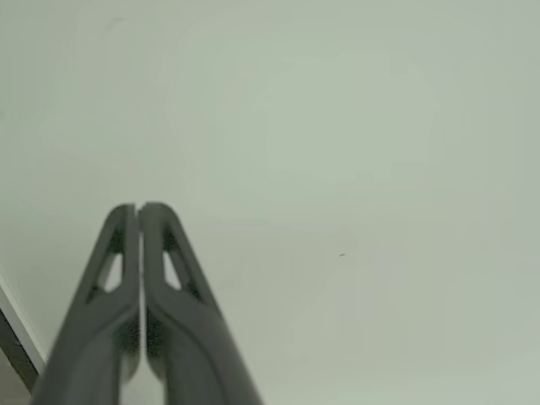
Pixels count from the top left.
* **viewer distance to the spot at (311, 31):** 614 mm
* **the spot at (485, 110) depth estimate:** 699 mm
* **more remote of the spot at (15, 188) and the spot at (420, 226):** the spot at (420, 226)
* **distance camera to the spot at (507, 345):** 944 mm
